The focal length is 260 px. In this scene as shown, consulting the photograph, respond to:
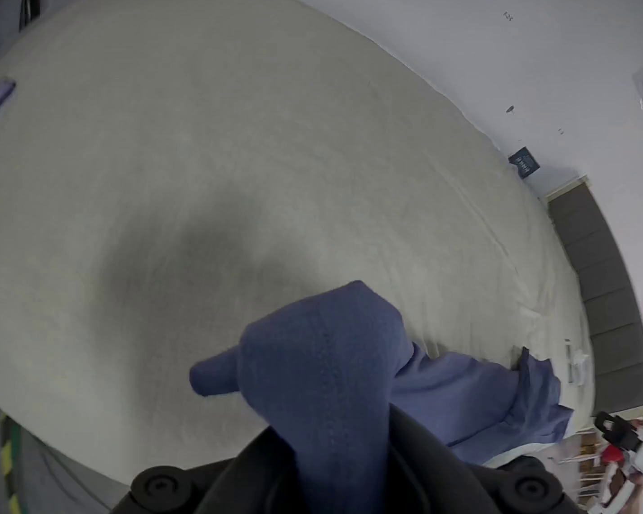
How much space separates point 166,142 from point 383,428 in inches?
10.12

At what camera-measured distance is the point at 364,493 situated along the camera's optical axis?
6.0 centimetres

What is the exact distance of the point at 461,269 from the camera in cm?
32.5

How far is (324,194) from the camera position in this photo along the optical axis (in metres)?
0.253

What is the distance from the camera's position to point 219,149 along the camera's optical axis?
21.5 centimetres

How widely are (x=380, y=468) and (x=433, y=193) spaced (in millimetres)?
377

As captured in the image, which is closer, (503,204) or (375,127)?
(375,127)

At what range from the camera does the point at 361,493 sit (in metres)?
0.059

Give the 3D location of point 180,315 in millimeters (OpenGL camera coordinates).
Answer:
(-98, -38, -158)

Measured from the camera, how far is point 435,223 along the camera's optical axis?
333 millimetres

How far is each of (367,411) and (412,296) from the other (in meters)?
0.205

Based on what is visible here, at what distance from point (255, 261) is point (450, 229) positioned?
0.290 meters

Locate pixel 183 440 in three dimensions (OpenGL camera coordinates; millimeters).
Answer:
(-98, -121, -128)

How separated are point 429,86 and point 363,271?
2.718ft

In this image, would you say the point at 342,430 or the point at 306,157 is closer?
the point at 342,430

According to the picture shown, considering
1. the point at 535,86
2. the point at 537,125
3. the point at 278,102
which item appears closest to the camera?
the point at 278,102

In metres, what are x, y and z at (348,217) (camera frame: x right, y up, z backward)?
(0.027, 0.041, -0.258)

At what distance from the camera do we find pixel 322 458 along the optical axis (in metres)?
0.064

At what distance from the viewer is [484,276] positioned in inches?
13.96

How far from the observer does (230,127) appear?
22.9cm

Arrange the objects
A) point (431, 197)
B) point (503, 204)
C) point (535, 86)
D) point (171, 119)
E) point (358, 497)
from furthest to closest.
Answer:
point (535, 86)
point (503, 204)
point (431, 197)
point (171, 119)
point (358, 497)

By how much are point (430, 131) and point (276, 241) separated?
45.0 cm

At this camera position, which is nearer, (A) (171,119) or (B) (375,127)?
(A) (171,119)
